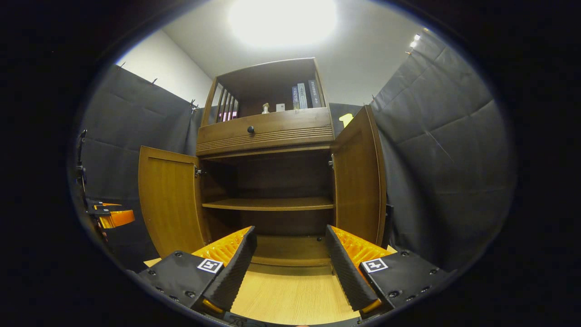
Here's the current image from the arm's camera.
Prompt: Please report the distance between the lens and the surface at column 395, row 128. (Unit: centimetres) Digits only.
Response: 88.2

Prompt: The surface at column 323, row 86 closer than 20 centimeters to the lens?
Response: No

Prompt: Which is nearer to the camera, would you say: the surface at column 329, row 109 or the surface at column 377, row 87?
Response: surface at column 329, row 109

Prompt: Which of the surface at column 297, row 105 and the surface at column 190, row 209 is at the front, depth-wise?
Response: surface at column 190, row 209

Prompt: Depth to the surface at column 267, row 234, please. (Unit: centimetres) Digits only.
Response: 84.4

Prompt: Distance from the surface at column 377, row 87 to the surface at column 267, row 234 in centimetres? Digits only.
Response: 215.0

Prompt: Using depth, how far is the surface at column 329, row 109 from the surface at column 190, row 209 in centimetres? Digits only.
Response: 67.9

